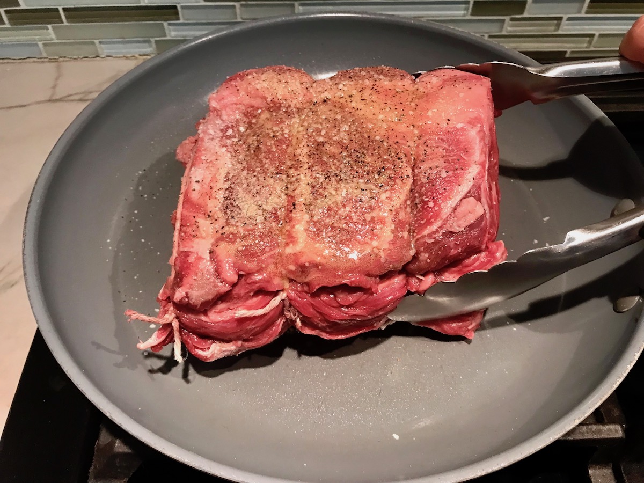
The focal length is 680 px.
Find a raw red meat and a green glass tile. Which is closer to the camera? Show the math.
Raw red meat: at (327, 205), depth ≈ 34.2 cm
Green glass tile: at (109, 31), depth ≈ 49.9 cm
Comparison: 34.2 < 49.9
Answer: raw red meat
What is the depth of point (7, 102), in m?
0.497
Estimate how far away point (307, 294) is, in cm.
34.4
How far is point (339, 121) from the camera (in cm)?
36.8
